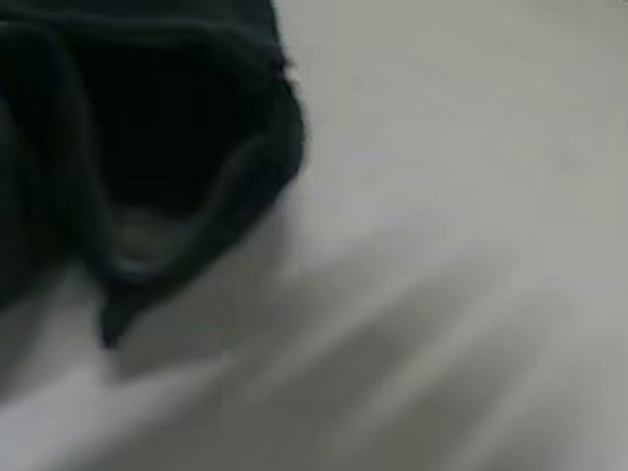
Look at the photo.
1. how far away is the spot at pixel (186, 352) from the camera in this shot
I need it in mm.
Its depth is about 225 mm.
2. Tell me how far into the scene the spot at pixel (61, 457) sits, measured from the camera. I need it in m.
About 0.191 m.
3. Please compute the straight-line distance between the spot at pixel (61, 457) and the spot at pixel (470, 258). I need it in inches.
Looks like 6.1 in.
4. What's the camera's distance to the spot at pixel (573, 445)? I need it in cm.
Around 24.8 cm.
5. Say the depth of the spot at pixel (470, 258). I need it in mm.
Close to 304 mm.
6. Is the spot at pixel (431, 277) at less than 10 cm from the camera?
no
